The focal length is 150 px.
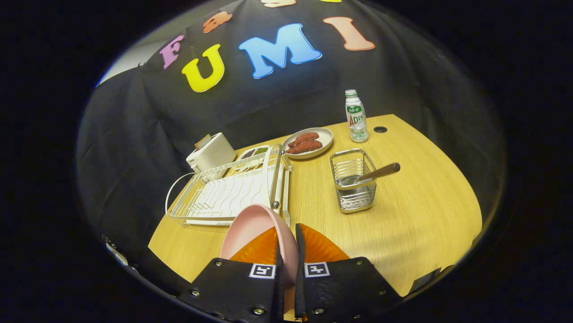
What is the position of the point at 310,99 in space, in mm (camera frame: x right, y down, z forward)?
(94, -367, 619)

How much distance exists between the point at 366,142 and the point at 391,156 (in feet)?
0.419

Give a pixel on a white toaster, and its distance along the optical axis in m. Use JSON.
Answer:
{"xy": [211, 152], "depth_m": 0.560}

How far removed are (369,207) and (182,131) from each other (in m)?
1.157

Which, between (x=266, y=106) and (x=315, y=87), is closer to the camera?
(x=315, y=87)

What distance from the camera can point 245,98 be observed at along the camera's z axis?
65.4cm

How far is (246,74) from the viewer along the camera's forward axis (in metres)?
0.566

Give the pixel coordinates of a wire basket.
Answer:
(353, 183)

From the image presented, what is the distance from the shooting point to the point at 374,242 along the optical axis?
19.7 centimetres

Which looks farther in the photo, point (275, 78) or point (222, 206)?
point (275, 78)

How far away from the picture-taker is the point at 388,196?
0.263 meters

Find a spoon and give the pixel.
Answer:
[378,172]

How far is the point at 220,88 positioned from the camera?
0.622m

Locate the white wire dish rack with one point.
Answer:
(223, 195)

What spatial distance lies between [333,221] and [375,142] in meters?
0.353

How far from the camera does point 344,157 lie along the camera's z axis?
1.401 feet

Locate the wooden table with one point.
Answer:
(425, 206)

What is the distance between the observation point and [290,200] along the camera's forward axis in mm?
369

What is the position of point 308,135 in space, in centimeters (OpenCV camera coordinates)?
(7.4, -15.2, 59.8)

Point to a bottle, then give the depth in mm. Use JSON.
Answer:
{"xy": [357, 115], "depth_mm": 399}

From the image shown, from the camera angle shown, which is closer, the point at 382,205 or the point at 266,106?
the point at 382,205

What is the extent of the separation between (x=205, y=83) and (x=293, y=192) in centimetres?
82.6

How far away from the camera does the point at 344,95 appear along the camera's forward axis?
575 millimetres
